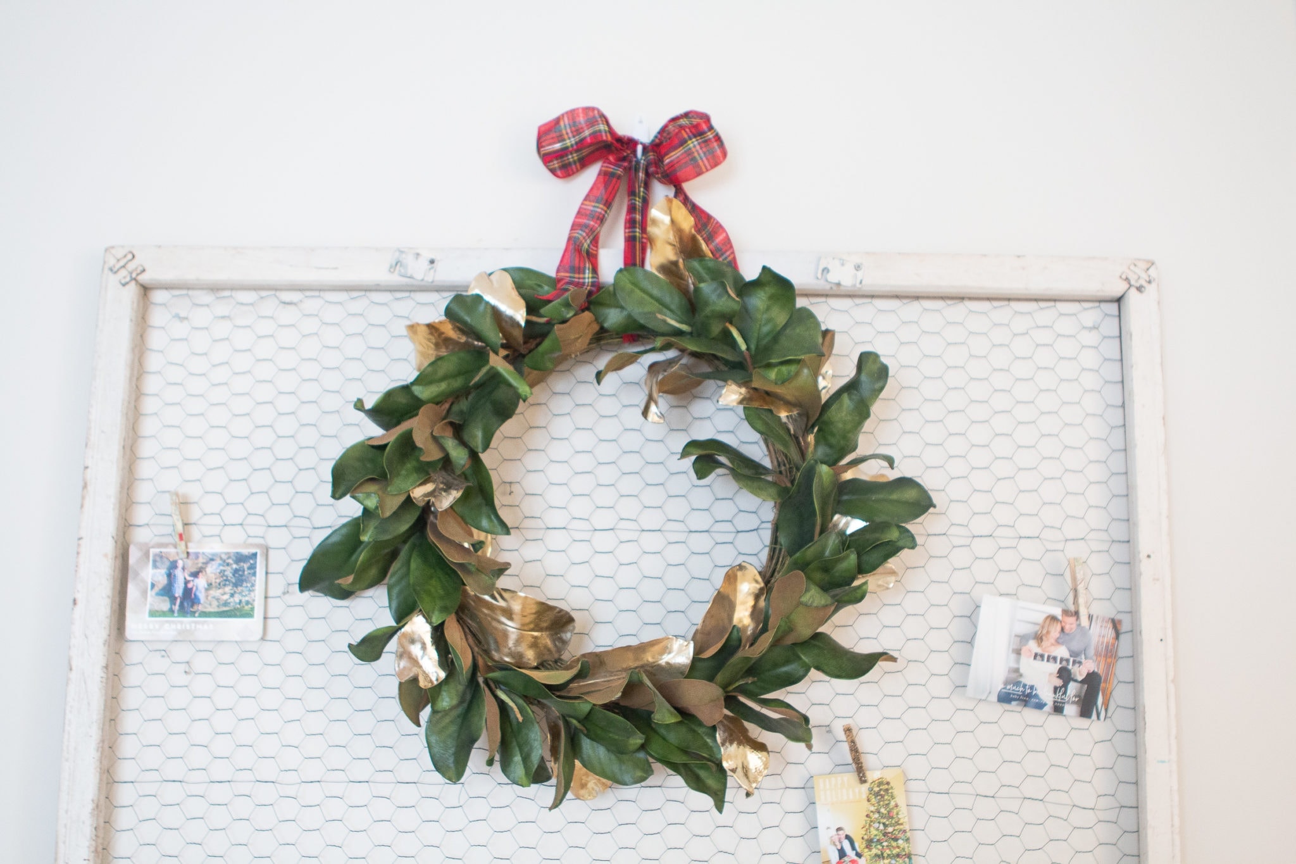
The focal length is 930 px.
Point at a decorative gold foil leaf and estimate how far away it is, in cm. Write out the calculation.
Location: (516, 627)
Edges: (459, 609), (568, 643)
Span in pixels = √((568 - 459)² + (643 - 609)²) = 114 px
Real span ≈ 10.5 cm
Depth = focal length × real span / span in pixels = 930 × 10.5 / 114 = 85.7 cm
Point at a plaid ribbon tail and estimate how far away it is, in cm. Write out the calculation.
Location: (588, 232)
Edges: (557, 298), (614, 159)
Span in pixels = √((614 - 557)² + (298 - 159)²) = 150 px
Real span ≈ 14.7 cm
Depth = focal length × real span / span in pixels = 930 × 14.7 / 150 = 91.1 cm
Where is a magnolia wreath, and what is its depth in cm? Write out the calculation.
Location: (523, 633)
Edges: (403, 685), (875, 354)
Span in pixels = √((875 - 403)² + (685 - 354)²) = 576 px
Real span ≈ 51.8 cm
Depth = focal length × real span / span in pixels = 930 × 51.8 / 576 = 83.6 cm
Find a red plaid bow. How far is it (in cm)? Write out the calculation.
Location: (639, 162)
Edges: (572, 221), (722, 147)
Span in pixels = √((722 - 572)² + (221 - 147)²) = 167 px
Real span ≈ 16.6 cm
Depth = focal length × real span / span in pixels = 930 × 16.6 / 167 = 92.4 cm
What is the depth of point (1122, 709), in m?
0.92
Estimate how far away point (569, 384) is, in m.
0.95
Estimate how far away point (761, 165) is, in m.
0.97
